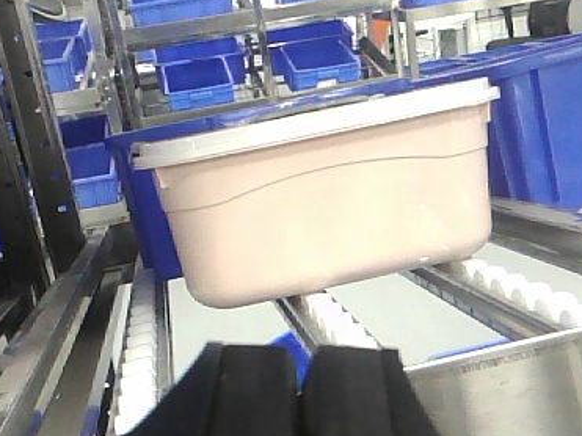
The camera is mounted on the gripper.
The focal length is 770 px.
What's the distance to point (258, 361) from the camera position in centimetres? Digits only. 10.9
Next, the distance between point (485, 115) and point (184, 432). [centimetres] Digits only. 61.7
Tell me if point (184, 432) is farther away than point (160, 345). Nope.
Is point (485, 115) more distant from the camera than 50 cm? Yep.
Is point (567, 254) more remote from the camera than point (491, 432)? Yep.
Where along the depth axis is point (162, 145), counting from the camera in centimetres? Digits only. 58.9
